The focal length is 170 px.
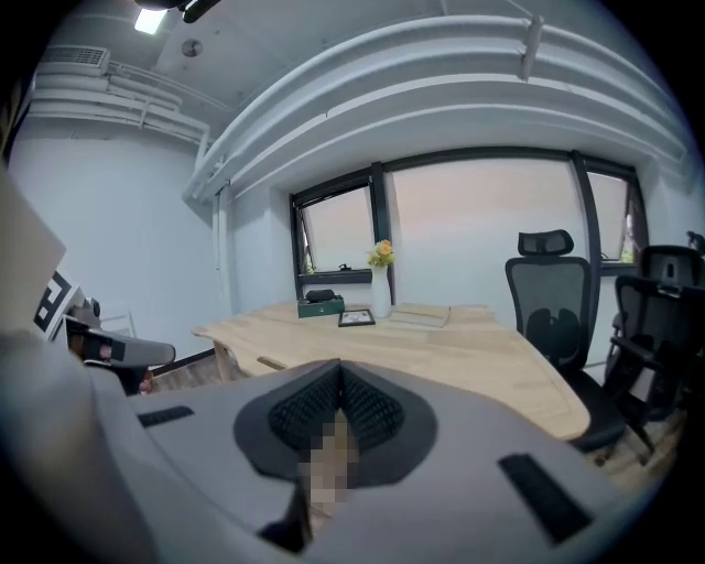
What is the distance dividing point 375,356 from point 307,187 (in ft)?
5.191

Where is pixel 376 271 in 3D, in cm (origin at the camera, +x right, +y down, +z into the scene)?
(13.0, -4.6, 72.8)

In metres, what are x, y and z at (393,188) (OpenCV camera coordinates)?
(0.372, -0.735, 1.189)

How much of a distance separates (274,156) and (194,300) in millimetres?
1766

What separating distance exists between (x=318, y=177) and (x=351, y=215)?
0.446 m

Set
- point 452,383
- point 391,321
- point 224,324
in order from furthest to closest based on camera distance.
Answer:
point 224,324
point 391,321
point 452,383

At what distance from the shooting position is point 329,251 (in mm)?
1613

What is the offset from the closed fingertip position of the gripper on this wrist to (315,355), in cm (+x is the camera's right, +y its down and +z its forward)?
(-8.1, 15.6, 34.2)

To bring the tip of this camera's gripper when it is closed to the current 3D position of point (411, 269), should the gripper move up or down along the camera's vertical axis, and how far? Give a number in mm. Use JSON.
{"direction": "up", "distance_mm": 149}

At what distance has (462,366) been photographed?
12.35 inches

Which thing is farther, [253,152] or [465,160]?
[253,152]

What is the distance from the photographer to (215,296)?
1755 millimetres

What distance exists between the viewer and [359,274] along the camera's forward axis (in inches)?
52.99

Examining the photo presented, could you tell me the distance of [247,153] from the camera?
1012 millimetres

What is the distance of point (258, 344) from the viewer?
1.746 ft

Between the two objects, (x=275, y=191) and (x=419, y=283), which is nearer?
(x=419, y=283)

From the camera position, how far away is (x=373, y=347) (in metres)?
0.470

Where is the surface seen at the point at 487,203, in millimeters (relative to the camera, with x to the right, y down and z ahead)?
(976, -547, 889)

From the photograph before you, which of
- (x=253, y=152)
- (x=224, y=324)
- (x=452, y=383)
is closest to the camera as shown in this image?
(x=452, y=383)

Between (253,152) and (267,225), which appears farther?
(267,225)

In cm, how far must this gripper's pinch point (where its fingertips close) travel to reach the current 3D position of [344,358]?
35.0

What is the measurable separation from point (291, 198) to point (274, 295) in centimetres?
97.5

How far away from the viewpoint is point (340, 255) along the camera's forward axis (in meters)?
1.566

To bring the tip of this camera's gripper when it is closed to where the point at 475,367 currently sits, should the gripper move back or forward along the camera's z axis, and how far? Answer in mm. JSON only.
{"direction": "forward", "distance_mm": 190}

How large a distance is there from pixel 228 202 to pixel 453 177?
216.3 cm

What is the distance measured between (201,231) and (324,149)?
1729mm

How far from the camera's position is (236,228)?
1660 mm
